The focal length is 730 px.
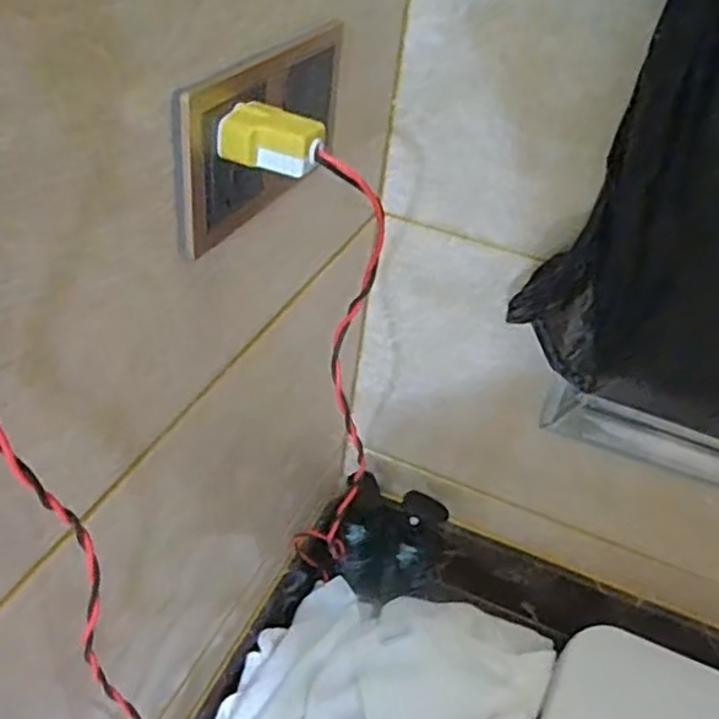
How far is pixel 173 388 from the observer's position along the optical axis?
433 millimetres

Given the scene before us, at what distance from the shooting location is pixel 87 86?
0.954ft

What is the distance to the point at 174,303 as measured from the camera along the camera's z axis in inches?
15.75

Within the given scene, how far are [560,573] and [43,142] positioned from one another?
0.750 m

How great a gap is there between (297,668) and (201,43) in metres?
0.572

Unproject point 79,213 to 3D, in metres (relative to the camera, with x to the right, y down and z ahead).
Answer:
(-0.118, -0.061, 0.307)

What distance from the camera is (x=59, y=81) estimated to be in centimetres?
27.5

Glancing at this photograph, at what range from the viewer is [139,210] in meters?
0.343

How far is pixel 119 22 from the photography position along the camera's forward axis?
0.298 meters

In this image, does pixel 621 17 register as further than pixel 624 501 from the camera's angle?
No

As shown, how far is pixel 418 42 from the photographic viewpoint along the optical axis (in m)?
0.592

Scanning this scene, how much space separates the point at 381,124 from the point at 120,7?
1.187 ft

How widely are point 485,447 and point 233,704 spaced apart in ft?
1.245

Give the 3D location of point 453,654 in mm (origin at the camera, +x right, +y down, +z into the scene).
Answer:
(94, 294, 708)

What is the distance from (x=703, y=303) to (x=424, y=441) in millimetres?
346

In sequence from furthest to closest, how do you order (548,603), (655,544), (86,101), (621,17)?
(548,603) → (655,544) → (621,17) → (86,101)

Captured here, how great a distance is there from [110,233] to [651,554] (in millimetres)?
684

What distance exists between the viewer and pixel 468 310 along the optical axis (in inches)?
28.38

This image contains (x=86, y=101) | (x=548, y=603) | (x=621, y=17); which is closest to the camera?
(x=86, y=101)

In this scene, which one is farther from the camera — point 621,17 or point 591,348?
point 591,348

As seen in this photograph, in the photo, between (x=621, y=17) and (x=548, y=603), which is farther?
(x=548, y=603)

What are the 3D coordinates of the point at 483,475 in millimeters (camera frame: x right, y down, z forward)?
(143, 136, 839)

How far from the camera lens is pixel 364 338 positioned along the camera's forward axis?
77.5 cm
